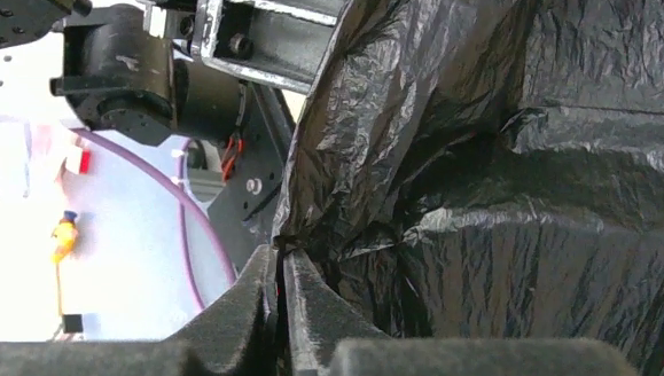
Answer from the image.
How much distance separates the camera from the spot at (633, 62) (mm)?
~215 millimeters
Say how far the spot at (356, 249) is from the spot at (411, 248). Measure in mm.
~28 millimeters
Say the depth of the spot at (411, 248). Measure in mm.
~180 millimeters
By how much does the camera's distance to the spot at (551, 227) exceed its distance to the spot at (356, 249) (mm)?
~43 millimeters
